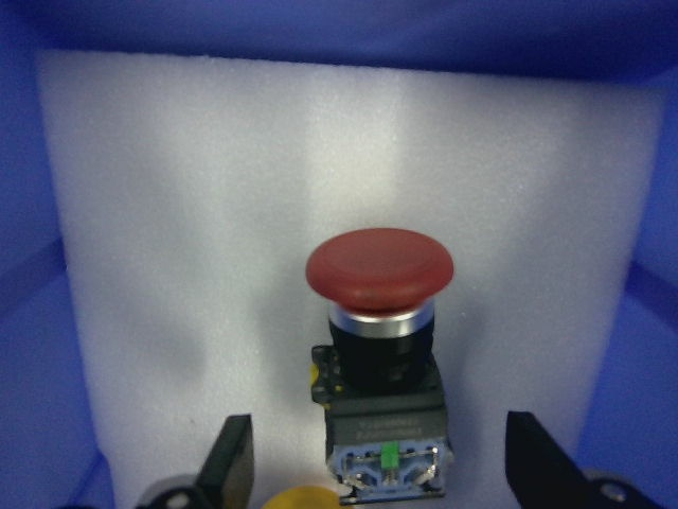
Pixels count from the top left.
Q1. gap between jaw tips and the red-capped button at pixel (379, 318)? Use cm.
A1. 5

